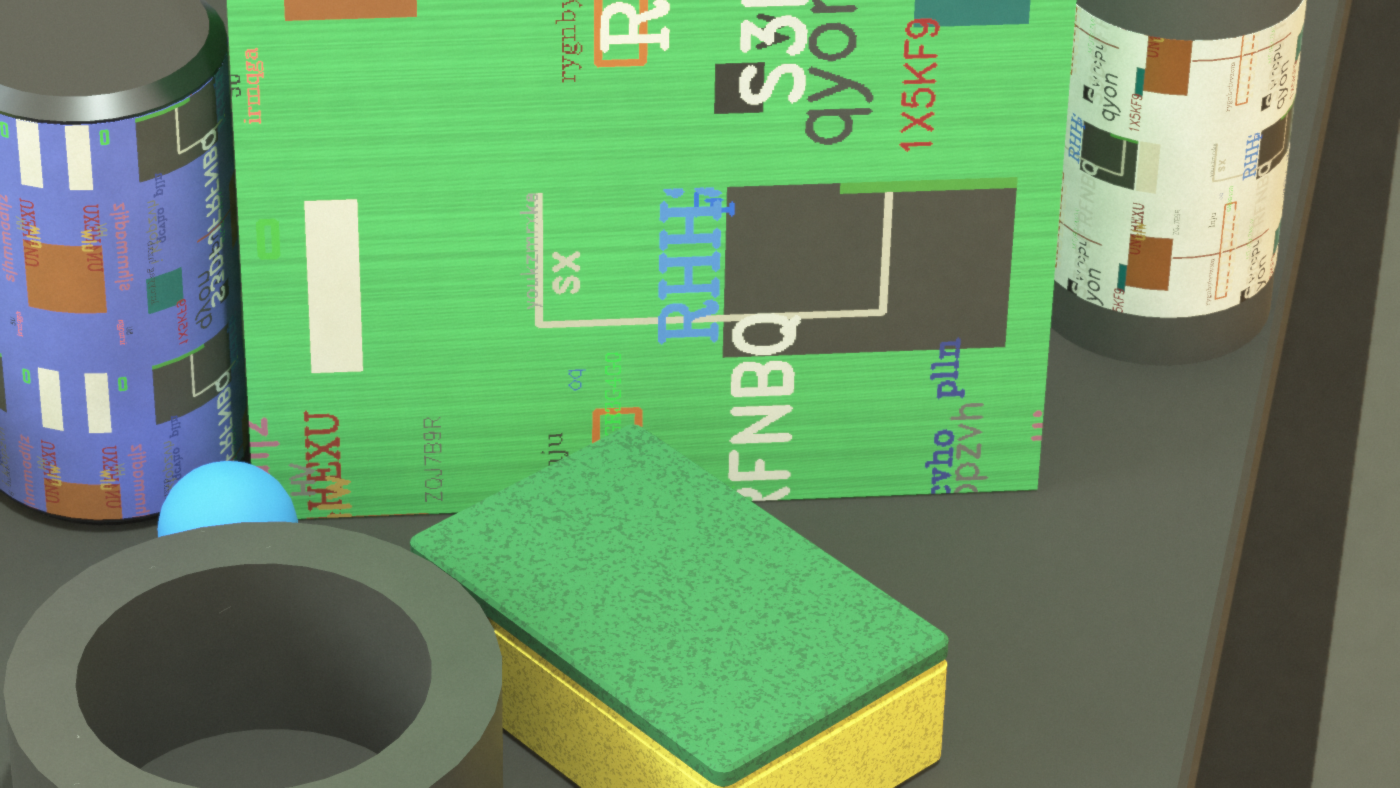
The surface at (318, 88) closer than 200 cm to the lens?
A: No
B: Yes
B
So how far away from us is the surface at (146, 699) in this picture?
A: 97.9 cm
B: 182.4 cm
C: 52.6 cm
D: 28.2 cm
A
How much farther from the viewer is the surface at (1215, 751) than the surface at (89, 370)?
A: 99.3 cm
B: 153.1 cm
A
